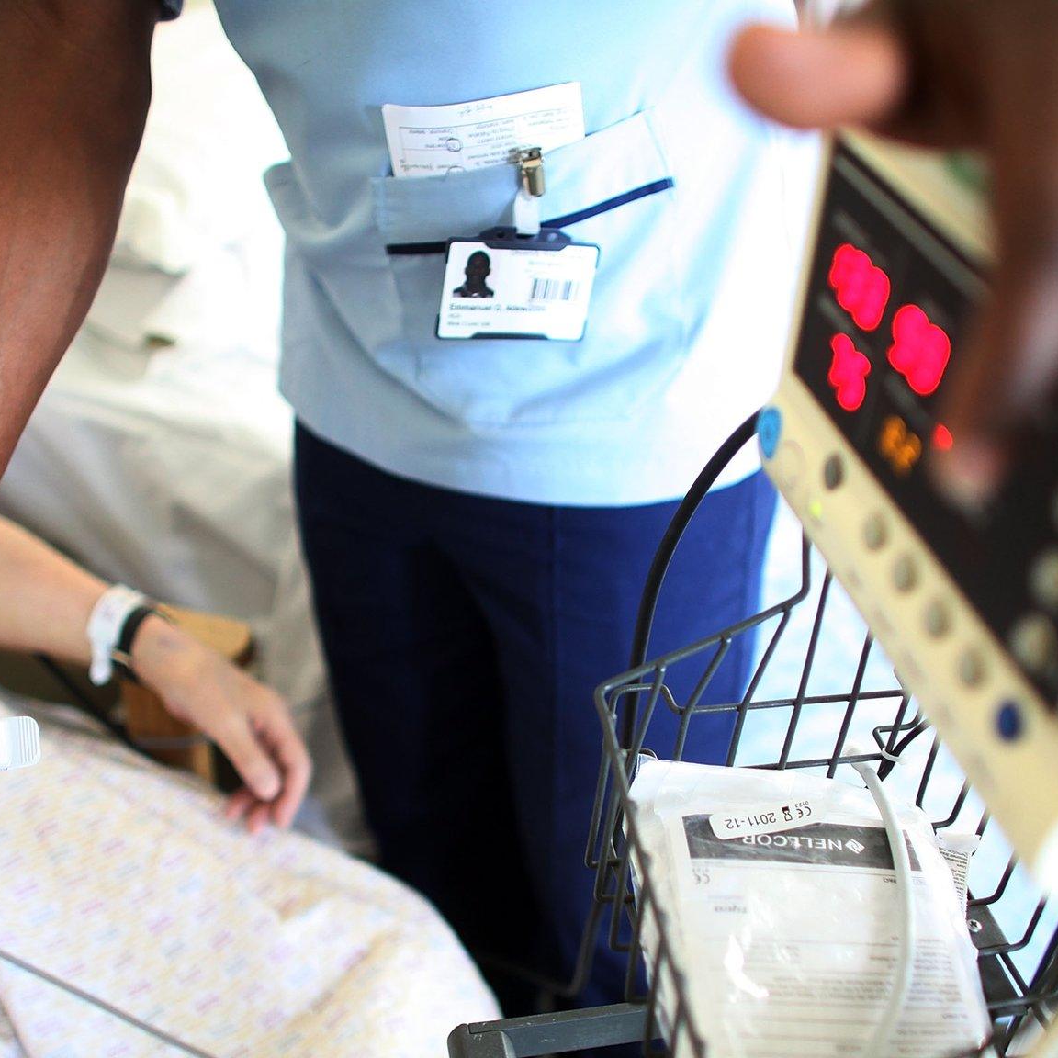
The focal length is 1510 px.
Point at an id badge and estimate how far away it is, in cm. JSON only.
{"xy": [517, 287], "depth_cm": 84.6}
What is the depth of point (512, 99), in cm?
80.3
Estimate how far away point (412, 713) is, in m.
1.11
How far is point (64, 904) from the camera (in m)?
0.98
